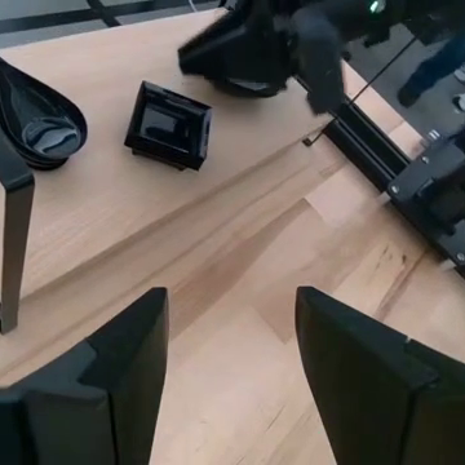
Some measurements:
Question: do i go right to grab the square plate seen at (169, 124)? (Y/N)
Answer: N.

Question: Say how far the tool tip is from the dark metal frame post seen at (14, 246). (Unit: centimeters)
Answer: 10.8 centimeters.

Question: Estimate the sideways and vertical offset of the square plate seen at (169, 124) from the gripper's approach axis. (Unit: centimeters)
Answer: Left 3.3 centimeters and up 2.5 centimeters.

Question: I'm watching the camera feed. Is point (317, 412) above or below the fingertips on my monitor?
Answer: Below.

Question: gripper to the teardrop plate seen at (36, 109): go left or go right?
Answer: Left.

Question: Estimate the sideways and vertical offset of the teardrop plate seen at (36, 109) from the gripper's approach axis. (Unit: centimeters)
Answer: Left 12.5 centimeters and up 4.0 centimeters.

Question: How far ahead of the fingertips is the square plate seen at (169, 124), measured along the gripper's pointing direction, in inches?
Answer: 10.2 inches.

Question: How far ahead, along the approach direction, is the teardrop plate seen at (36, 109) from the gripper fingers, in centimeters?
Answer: 21.4 centimeters.

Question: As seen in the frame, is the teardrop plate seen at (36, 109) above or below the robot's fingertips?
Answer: Above.

